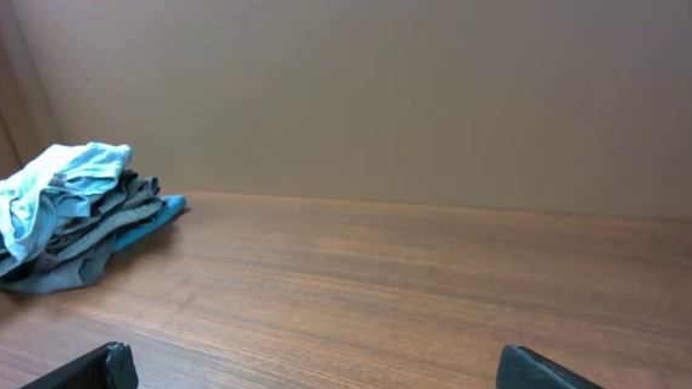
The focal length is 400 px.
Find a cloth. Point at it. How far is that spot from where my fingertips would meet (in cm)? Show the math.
Where the fingertips would meet: pixel (315, 363), depth ~ 9.5 cm
Cloth: pixel (29, 203), depth ~ 49.0 cm
Forward = object depth - fingertip depth = 49.0 - 9.5 = 39.5 cm
Right of the fingertips ~ -35.9 cm
Down from the fingertips ~ -5.4 cm
Total distance = sqrt(forward**2 + right**2 + down**2) = sqrt(39.5**2 + (-35.9)**2 + (-5.4)**2) = 53.6 cm
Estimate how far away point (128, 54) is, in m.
0.74
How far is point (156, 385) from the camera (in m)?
0.35
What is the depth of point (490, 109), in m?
0.52
